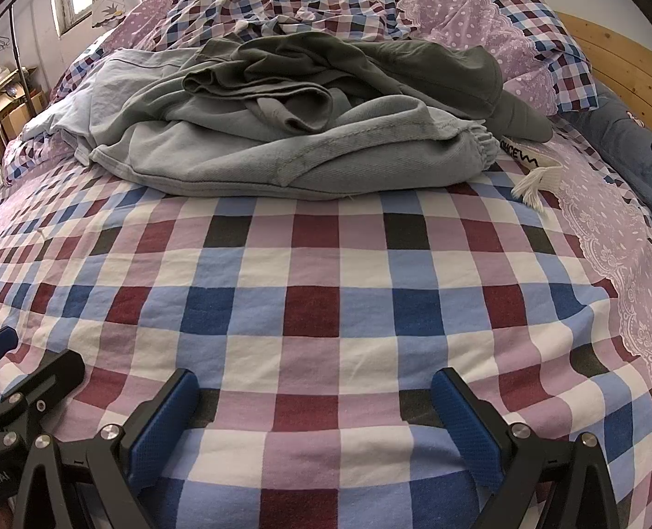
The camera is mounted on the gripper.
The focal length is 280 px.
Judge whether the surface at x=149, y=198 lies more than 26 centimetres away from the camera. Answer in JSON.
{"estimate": false}
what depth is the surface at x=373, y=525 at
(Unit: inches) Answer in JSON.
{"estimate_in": 2.4}
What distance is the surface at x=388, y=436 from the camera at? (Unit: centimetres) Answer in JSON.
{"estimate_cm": 8.3}
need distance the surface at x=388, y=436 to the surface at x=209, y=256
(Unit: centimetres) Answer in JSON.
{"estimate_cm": 12.0}
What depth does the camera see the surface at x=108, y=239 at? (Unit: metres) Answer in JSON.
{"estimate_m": 0.154}
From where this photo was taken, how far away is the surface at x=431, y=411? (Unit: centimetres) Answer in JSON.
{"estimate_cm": 9.6}
